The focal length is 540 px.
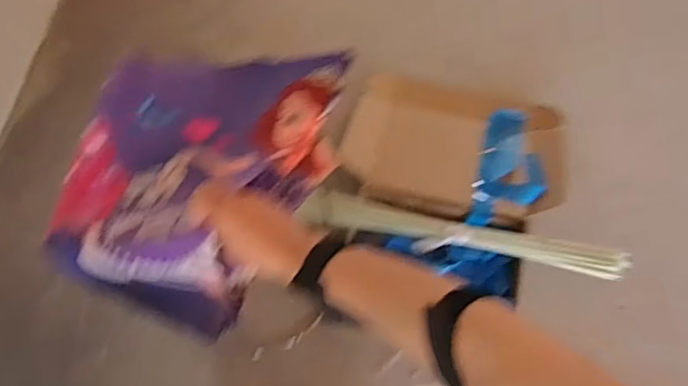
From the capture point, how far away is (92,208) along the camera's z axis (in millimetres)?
649

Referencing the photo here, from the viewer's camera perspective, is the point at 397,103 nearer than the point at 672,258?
No

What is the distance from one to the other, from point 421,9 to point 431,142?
1.044 feet

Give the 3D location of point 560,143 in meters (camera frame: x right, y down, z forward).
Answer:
(0.468, -0.108, 1.160)

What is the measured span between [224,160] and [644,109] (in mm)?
806

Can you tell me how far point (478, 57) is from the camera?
4.109 feet

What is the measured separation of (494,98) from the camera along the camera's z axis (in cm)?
125.1

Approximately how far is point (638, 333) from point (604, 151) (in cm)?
35.9

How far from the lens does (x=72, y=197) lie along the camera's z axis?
64.7cm

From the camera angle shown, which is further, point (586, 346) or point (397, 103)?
point (397, 103)

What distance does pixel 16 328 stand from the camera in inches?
40.84

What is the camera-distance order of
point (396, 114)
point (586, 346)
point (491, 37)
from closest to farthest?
point (586, 346), point (491, 37), point (396, 114)

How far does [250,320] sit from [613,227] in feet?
2.421

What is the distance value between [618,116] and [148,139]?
88.0 cm

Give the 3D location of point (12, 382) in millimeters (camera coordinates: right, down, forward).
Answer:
(-632, 362, 1023)

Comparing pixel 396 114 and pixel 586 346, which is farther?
pixel 396 114

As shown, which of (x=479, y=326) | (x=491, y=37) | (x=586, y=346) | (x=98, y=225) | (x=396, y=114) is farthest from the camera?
(x=396, y=114)

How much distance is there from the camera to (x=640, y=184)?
1.031 metres

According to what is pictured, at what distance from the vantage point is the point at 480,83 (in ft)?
4.130

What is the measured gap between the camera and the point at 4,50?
3.447 feet

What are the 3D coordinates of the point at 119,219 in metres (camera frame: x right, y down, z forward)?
(-0.267, 0.031, 0.637)

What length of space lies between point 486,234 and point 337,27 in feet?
2.120

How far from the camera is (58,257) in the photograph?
629 millimetres
